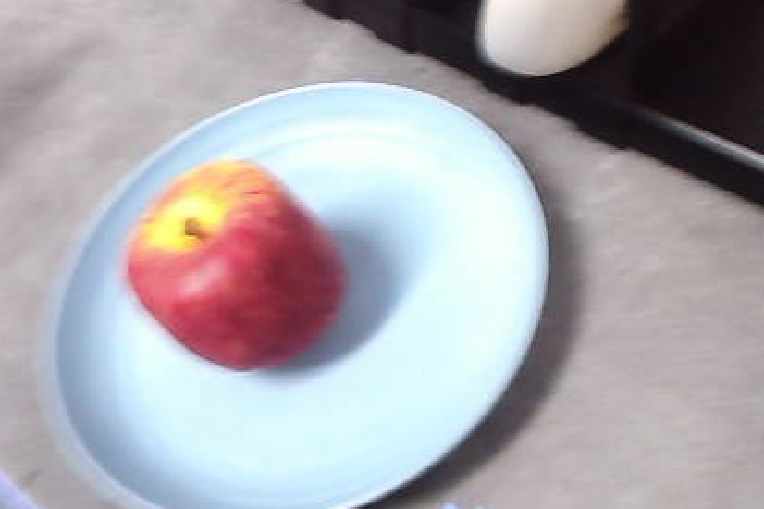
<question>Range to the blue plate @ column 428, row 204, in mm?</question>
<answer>351 millimetres.</answer>
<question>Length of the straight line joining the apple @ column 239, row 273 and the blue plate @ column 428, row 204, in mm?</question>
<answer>100 millimetres.</answer>
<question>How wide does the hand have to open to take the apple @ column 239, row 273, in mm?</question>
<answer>73 millimetres.</answer>
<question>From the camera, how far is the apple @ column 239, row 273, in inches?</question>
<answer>11.0 inches.</answer>
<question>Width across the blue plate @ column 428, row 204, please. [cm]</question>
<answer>20.1 centimetres.</answer>
